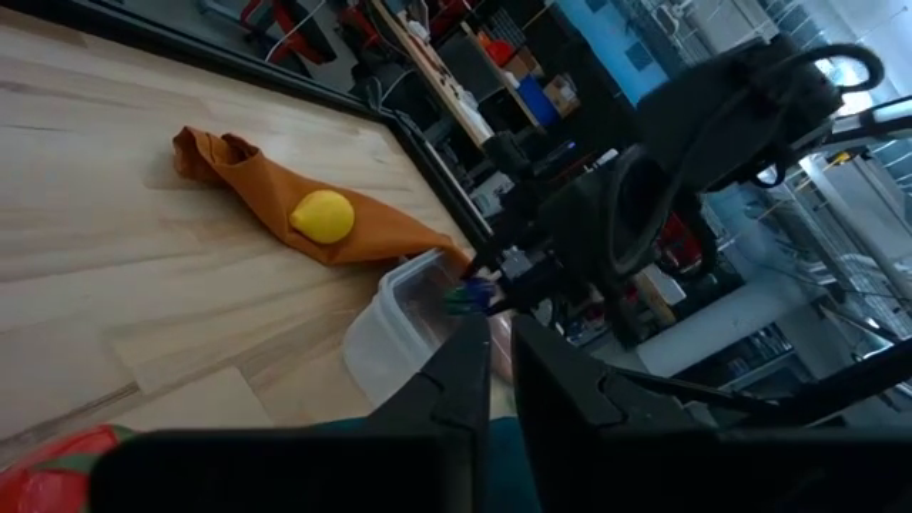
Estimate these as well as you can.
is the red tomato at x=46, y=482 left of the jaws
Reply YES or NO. YES.
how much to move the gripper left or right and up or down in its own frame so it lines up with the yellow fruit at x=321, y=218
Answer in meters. Move the gripper 0.120 meters left and 0.038 meters down.
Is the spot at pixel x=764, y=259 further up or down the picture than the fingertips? In the picture, the spot at pixel x=764, y=259 appears further up.
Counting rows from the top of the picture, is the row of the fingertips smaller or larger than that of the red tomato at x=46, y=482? The row number is smaller for the fingertips.
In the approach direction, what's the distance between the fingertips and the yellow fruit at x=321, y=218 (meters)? Looks like 0.258 meters.
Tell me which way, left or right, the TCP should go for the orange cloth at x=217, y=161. Left, no doubt.
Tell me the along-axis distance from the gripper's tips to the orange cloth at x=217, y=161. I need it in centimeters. About 20.7 centimeters along the axis.
